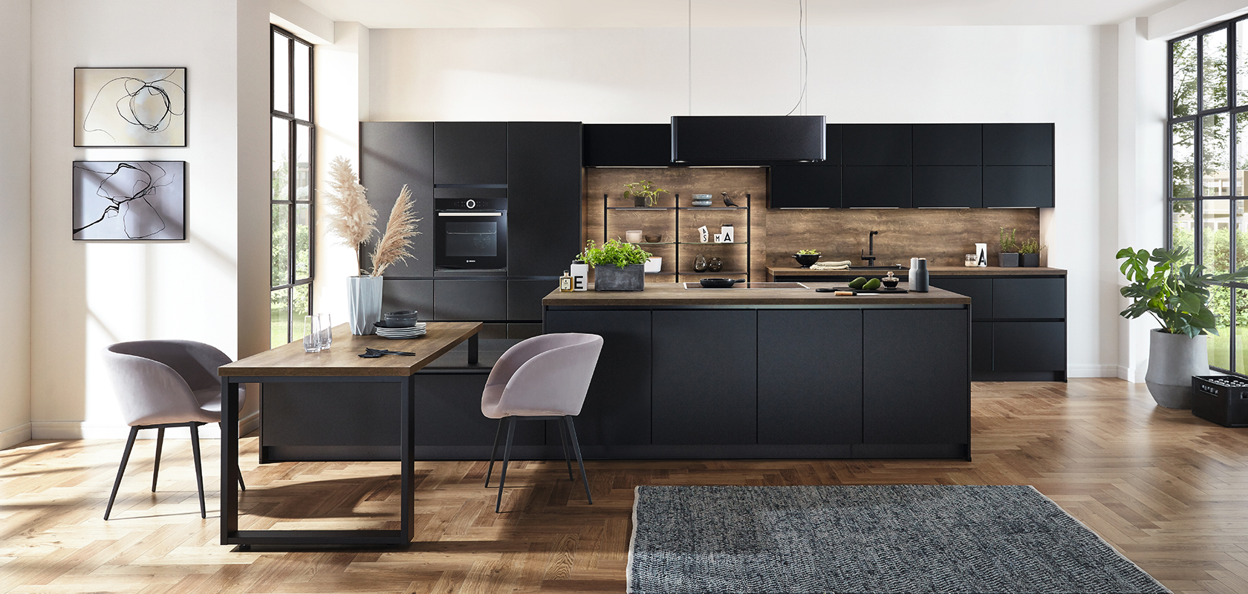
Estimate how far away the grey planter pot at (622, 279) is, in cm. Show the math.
Edges: (595, 277), (644, 277)
Real size ≈ 29.1 cm
Apparent size = 644 - 595 = 49 px
Focal length ≈ 800 px
Distance from the camera = focal length × real size / apparent size = 800 × 29.1 / 49 = 475.1 cm
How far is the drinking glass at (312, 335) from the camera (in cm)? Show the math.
Edges: (311, 315), (312, 352)
Real size ≈ 16.1 cm
Apparent size = √((312 - 311)² + (352 - 315)²) = 37 px
Distance from the camera = focal length × real size / apparent size = 800 × 16.1 / 37 = 348.1 cm
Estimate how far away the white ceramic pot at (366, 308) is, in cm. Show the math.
Edges: (364, 275), (364, 335)
Real size ≈ 29.9 cm
Apparent size = 335 - 275 = 60 px
Distance from the camera = focal length × real size / apparent size = 800 × 29.9 / 60 = 398.7 cm
